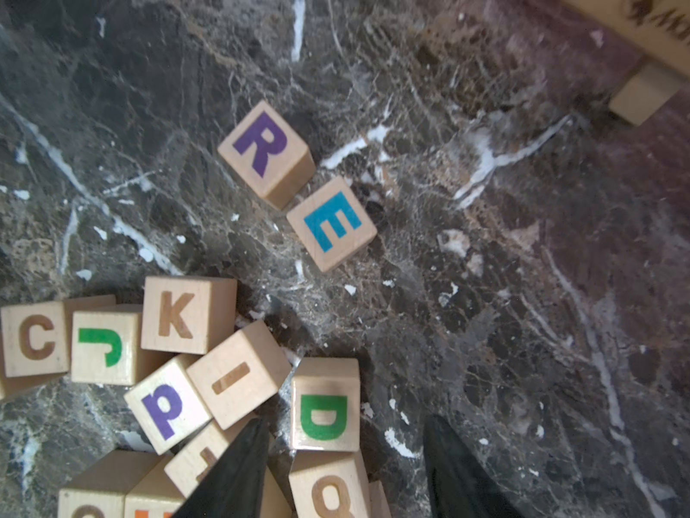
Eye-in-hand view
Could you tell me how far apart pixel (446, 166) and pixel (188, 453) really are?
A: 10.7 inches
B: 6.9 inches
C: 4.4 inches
B
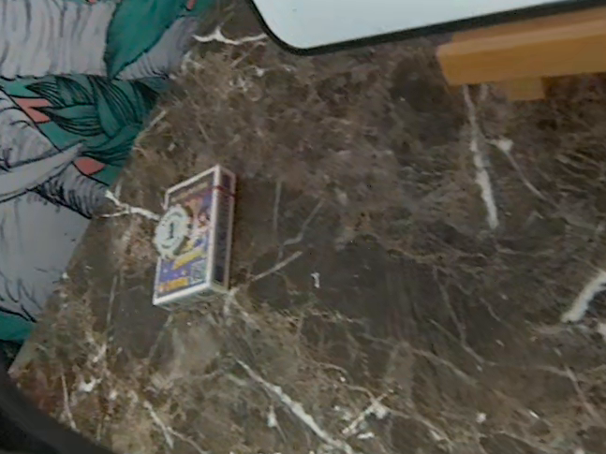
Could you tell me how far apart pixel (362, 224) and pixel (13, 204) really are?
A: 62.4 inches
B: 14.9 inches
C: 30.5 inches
B
